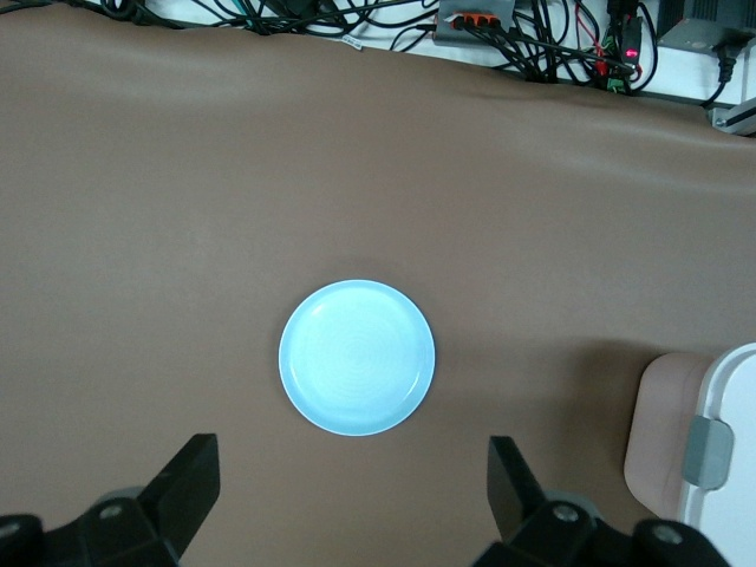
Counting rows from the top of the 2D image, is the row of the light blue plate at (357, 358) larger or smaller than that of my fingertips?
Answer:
Smaller
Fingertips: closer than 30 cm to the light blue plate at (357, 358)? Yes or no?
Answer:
No
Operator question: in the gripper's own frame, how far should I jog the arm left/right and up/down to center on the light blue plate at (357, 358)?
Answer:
Left by 2.0 cm and down by 5.8 cm
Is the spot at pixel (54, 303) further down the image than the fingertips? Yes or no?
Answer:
No
